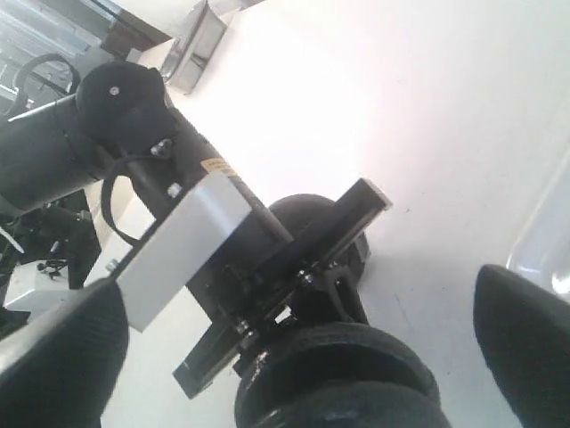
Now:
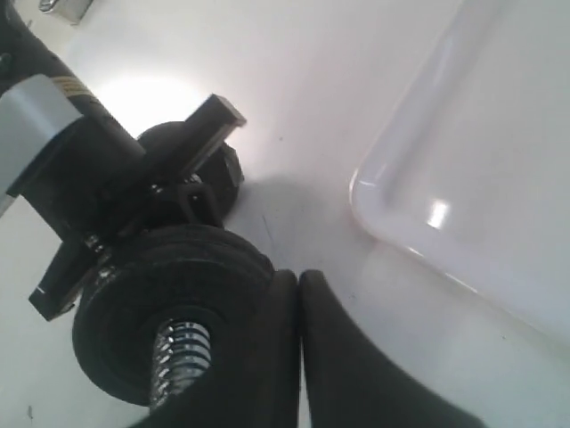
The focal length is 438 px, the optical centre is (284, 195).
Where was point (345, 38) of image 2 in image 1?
[475, 106]
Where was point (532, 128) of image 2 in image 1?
out of view
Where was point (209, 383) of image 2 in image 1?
on the gripper
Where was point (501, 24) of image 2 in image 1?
out of view
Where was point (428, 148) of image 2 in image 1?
out of view
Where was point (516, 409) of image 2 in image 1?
out of view
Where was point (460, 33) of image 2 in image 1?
out of view
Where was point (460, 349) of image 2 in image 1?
out of view
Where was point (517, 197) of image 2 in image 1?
out of view
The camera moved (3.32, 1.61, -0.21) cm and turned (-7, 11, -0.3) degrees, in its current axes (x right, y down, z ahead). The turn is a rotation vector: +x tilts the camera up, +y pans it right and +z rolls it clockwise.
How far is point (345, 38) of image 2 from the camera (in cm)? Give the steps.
In image 1: (475, 106)
Lens distortion: small
With the camera's turn undone = (475, 106) rotated by (7, -11, 0.3) degrees = (386, 57)
Parallax in x = 386 − 345 = 41 px
Pixels from centre = 386 − 284 = 102 px
Depth = (focal length × move right − pixels from centre × move ahead) / parallax = (438 × 3.32 − 102 × (-0.21)) / 41 = (1454.16 − (-21.42)) / 41 = 1475.58 / 41 = 36.0 cm
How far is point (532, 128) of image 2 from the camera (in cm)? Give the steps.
In image 1: out of view, so can't triangulate
Depth ≈ 24.7 cm
